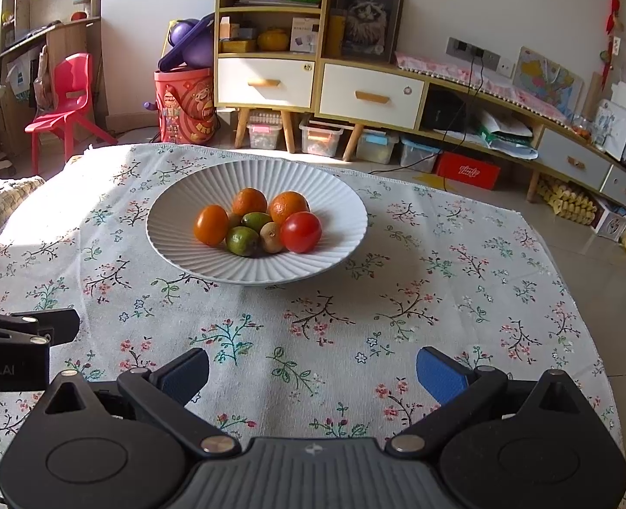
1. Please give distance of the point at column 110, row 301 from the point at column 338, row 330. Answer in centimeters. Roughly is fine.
20 cm
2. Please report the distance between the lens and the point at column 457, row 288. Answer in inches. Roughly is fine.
12 in
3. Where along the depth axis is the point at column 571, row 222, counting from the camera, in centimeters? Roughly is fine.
123 cm
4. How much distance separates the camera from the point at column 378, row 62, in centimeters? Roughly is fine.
109 cm
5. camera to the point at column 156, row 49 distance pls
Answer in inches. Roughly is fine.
47 in
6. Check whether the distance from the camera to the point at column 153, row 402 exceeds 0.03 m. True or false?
true
